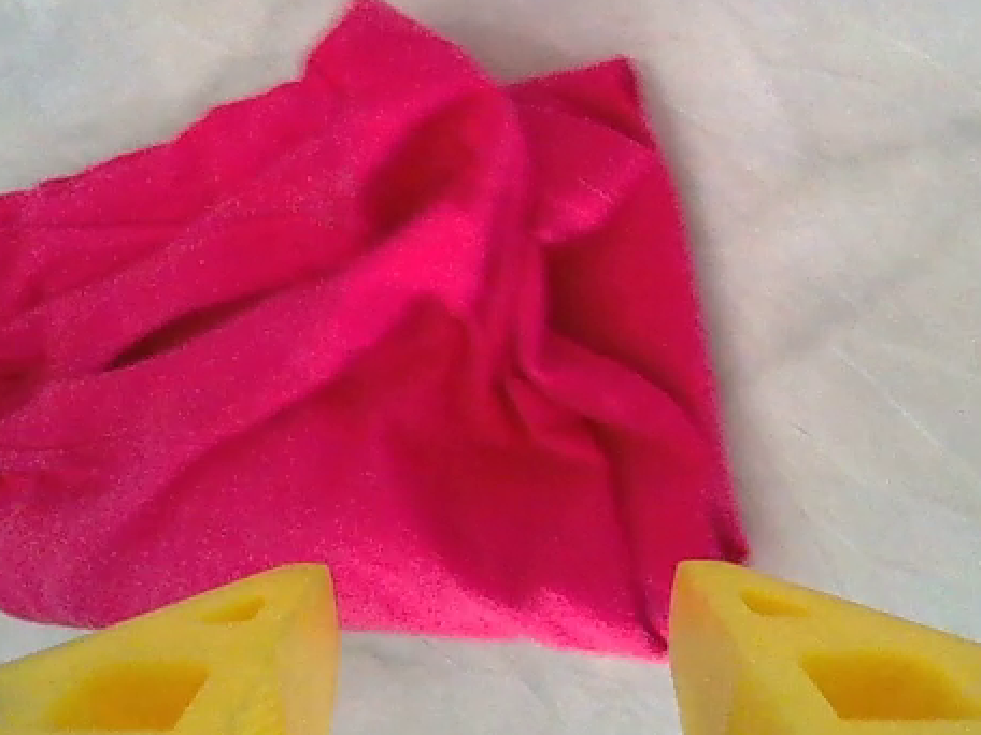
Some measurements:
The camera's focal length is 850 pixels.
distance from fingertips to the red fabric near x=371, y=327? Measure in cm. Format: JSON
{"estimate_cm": 11.4}

